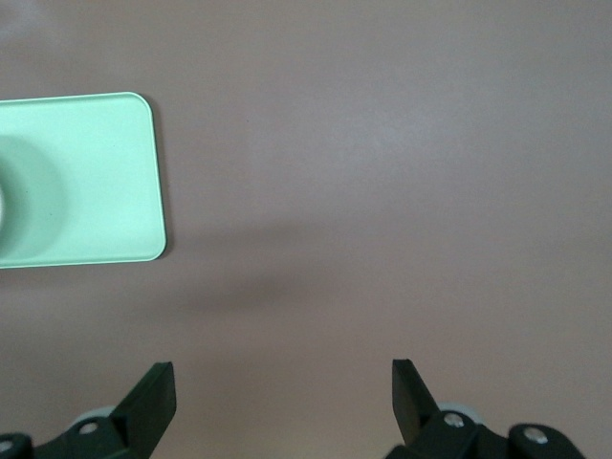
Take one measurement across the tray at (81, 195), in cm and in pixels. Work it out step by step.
Physical span ≈ 26.7 cm
Edges: (74, 97), (83, 263)
Apparent span = sqrt((83 - 74)^2 + (263 - 97)^2) = 166 px
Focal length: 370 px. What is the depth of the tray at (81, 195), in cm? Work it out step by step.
Depth = focal length * physical span / apparent span = 370 * 26.7 / 166 = 59.5 cm
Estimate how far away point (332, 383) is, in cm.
62.8
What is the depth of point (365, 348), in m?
0.616
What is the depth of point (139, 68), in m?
0.564
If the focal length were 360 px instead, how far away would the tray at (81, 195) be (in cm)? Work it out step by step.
Depth = focal length * physical span / apparent span = 360 * 26.7 / 166 = 57.9 cm
